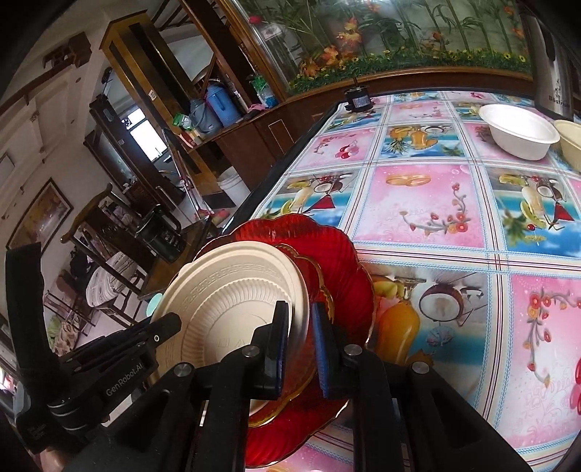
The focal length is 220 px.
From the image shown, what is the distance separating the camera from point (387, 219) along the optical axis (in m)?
0.198

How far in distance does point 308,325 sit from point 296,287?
23 mm

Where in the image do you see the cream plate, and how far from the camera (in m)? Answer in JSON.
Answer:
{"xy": [233, 291], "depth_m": 0.189}

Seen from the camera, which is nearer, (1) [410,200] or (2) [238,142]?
(1) [410,200]

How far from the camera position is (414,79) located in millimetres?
768

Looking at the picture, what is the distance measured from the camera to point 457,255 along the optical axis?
0.141 m

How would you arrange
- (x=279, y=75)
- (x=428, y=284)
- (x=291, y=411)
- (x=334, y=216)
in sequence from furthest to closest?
(x=279, y=75) → (x=334, y=216) → (x=428, y=284) → (x=291, y=411)

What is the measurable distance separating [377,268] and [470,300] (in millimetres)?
79

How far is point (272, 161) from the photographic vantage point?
1.452 m

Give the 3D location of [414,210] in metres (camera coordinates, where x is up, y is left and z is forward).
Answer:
(0.037, -0.113, 0.190)

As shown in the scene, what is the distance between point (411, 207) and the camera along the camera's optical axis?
19.4 centimetres

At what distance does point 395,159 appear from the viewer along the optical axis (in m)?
0.253

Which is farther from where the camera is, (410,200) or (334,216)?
(334,216)

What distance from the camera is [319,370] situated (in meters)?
0.074

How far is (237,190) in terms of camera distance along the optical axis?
1829mm

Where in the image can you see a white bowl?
(519, 130)

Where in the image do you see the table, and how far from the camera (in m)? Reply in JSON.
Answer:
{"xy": [436, 203], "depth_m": 0.182}

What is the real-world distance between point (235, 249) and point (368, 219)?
0.415ft

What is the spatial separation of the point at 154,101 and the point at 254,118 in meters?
1.132

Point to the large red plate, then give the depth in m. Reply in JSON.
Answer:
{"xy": [341, 246], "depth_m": 0.142}

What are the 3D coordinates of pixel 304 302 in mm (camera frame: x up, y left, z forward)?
(-28, -4, 114)
